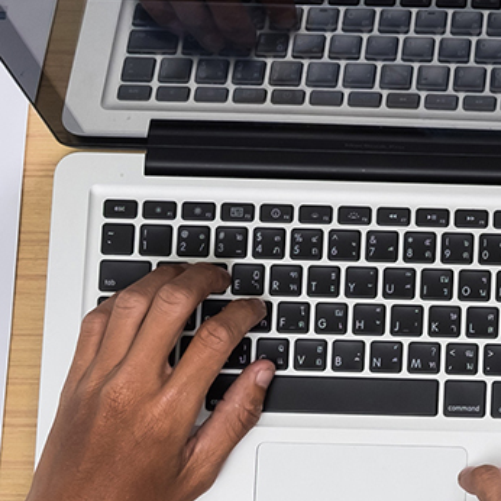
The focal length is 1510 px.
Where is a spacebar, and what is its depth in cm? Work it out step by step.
Location: (342, 396)
Edges: (209, 393), (438, 398)
Size in the image = √((438 - 209)² + (398 - 393)²) = 229 px
Physical size ≈ 10.6 cm
Distance = focal length × physical size / size in the image = 1510 × 10.6 / 229 = 69.9 cm
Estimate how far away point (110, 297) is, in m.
0.71
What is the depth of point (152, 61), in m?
0.68
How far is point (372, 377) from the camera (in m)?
0.70
